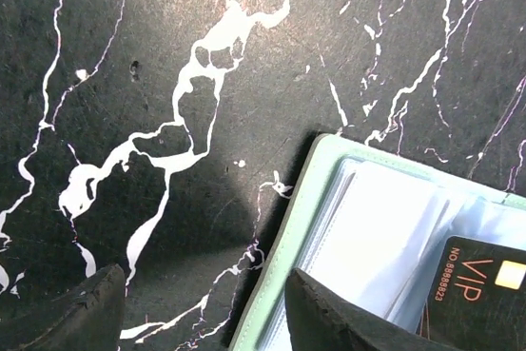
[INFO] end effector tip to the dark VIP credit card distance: 125 mm
